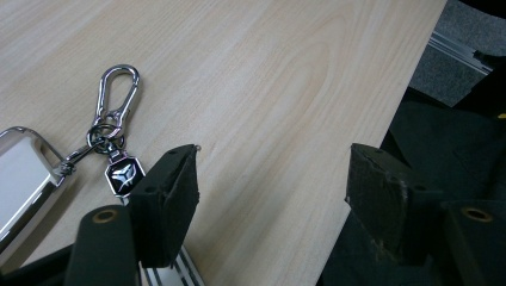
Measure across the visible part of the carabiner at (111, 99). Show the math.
Physical size ≈ 1.9 cm
Endpoints: (98, 95), (131, 106)
Size in pixels = √((131 − 98)² + (106 − 95)²) = 35 px
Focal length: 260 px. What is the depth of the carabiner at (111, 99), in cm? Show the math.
Depth = focal length × physical size / size in pixels = 260 × 1.9 / 35 = 14.1 cm
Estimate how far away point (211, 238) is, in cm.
12.5
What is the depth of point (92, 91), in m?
0.142
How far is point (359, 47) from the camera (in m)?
0.178
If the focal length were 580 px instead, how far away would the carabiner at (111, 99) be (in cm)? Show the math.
Depth = focal length × physical size / size in pixels = 580 × 1.9 / 35 = 31.5 cm
